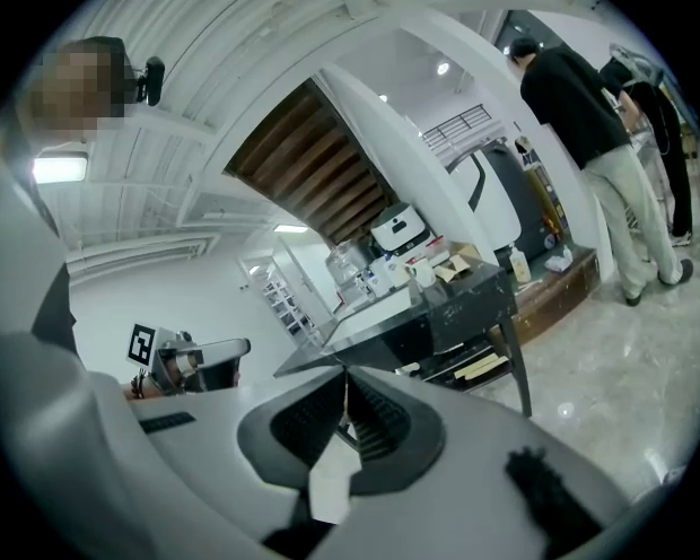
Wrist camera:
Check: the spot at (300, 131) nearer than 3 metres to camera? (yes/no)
yes

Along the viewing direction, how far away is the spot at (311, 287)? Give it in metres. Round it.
around 3.03 metres

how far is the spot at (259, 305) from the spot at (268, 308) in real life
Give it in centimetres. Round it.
around 18 centimetres

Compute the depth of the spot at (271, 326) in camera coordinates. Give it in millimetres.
around 2543 millimetres

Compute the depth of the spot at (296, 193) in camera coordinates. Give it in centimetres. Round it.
around 210 centimetres

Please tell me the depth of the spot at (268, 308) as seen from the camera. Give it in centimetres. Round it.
around 269 centimetres

